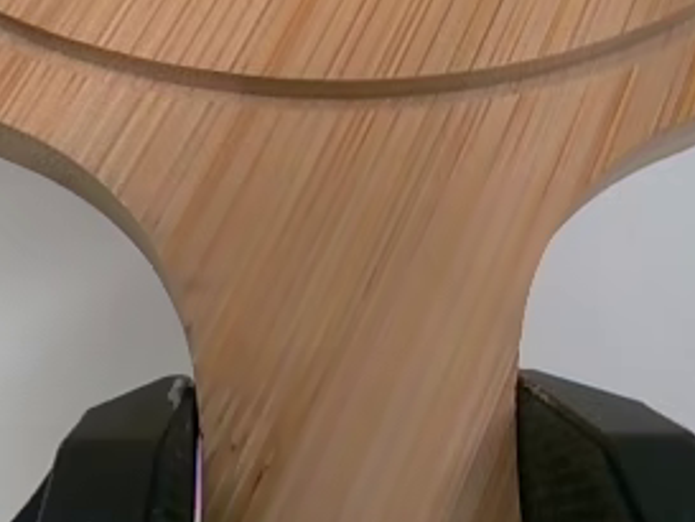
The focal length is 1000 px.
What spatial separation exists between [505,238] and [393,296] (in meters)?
0.01

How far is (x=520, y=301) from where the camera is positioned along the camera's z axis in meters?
0.10

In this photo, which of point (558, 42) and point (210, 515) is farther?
point (558, 42)

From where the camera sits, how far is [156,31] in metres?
0.11

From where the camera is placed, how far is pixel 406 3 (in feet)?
0.38

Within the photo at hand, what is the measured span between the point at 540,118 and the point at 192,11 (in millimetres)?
40

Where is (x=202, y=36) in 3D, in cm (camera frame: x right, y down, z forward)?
(-1.6, -2.5, 11.1)

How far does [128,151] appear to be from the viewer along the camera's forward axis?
10.6cm

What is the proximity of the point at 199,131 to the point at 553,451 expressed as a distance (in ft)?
0.17

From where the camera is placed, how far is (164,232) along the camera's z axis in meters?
0.10

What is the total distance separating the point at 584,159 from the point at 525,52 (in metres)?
0.01

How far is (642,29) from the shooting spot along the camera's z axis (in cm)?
11.6

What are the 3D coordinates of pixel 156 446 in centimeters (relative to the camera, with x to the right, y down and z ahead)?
(-1.5, 1.4, 7.5)

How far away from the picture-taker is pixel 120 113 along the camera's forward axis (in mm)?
107

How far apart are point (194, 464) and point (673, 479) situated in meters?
0.04

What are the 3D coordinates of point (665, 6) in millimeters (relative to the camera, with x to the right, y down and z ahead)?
(36, -29, 118)

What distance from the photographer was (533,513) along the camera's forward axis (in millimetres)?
89

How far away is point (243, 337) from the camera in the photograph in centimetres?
9.8

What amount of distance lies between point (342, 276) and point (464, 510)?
2.6 cm
